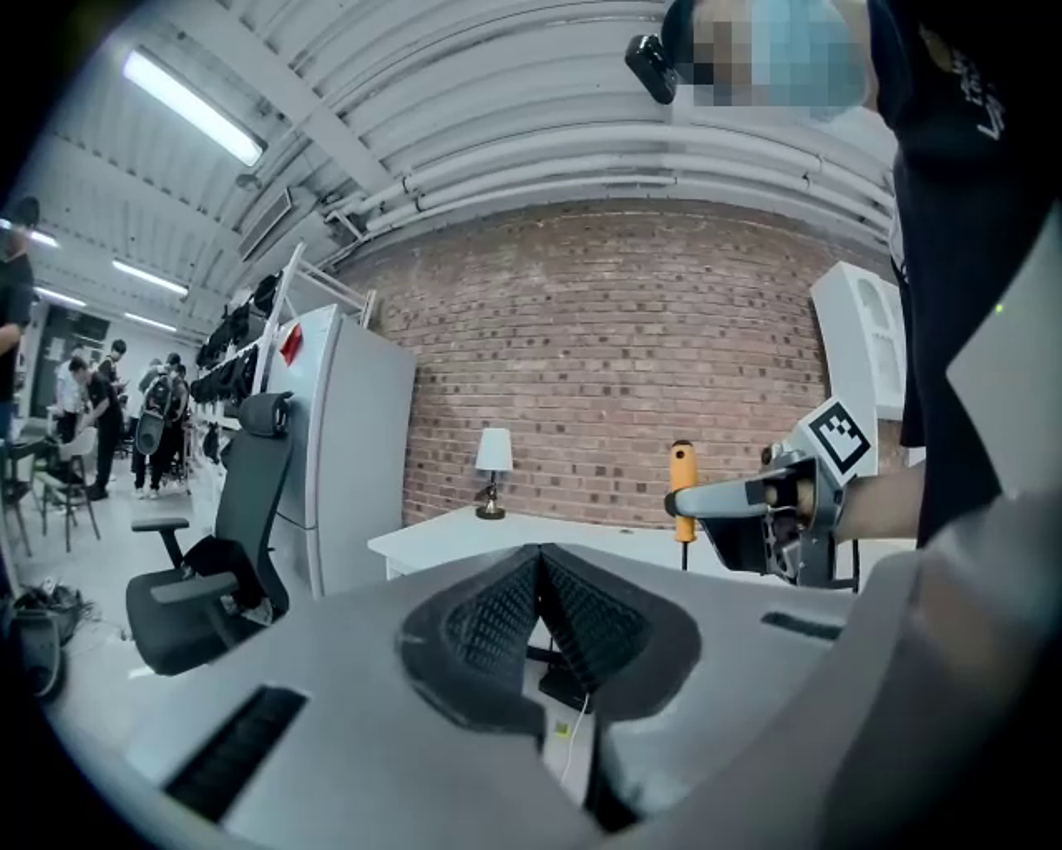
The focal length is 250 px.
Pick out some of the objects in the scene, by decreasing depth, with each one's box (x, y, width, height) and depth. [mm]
- white table lamp: [476, 428, 37, 92], 1040 mm
- white refrigerator: [266, 305, 149, 301], 898 mm

